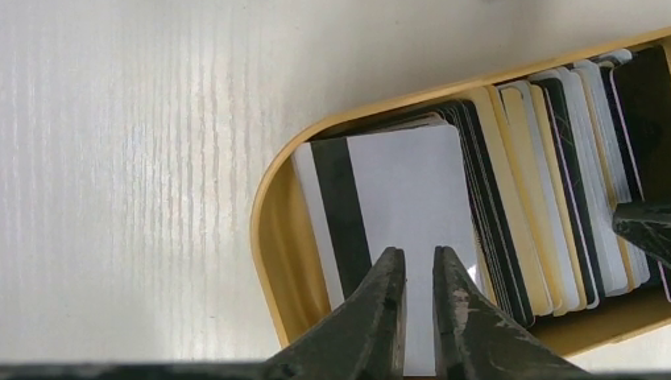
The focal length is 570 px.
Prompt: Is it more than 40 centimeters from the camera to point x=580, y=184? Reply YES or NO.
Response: NO

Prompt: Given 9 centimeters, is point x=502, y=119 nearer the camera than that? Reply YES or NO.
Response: NO

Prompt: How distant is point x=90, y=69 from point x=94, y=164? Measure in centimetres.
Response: 3.2 centimeters

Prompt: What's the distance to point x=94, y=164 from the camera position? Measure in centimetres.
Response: 21.3 centimeters

